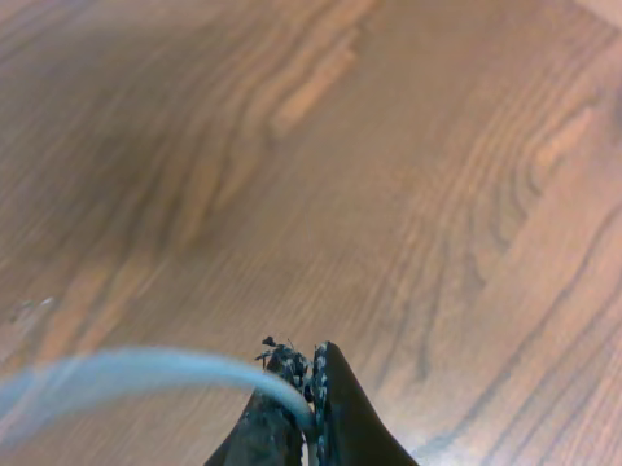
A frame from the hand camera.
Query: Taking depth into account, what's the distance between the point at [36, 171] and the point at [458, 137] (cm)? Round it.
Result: 31 cm.
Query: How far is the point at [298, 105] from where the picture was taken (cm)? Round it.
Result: 32 cm.
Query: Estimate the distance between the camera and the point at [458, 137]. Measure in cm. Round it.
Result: 33 cm.
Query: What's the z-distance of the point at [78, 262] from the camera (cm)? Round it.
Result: 27 cm.
